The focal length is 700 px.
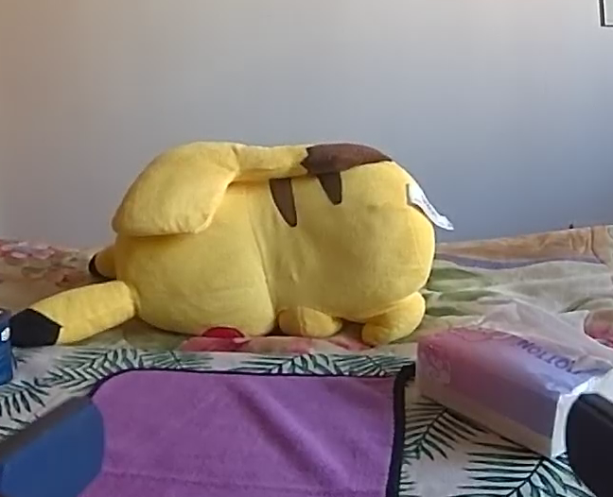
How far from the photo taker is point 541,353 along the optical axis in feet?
1.697

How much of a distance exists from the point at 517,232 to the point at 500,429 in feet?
4.321

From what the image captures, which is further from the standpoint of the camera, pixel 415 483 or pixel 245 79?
pixel 245 79

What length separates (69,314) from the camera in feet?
2.487

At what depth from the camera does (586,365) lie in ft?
1.616

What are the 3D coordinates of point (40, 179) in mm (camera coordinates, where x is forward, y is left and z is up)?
(2000, 802, 203)

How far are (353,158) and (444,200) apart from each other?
1014 mm

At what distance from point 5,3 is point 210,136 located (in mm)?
776

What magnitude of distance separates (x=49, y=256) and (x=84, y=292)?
383 millimetres

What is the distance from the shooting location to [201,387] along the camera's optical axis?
0.625m

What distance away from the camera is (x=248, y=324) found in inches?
31.35

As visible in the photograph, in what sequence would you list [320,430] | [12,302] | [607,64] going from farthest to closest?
[607,64], [12,302], [320,430]

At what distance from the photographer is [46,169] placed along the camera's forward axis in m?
1.987

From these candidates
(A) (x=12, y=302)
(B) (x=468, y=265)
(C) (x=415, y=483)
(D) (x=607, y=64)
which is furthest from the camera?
(D) (x=607, y=64)

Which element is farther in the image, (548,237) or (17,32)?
(17,32)

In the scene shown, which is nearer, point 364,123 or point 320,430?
point 320,430

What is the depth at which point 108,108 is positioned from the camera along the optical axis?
74.61 inches

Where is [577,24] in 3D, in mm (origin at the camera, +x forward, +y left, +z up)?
(1596, -673, 561)

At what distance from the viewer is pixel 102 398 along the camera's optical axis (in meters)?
0.609

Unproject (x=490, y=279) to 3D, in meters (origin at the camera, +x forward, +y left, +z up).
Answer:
(0.934, -0.250, -0.042)

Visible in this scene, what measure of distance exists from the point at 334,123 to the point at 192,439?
135.1 centimetres

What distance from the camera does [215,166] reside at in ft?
2.641

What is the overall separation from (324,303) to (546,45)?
1.163m
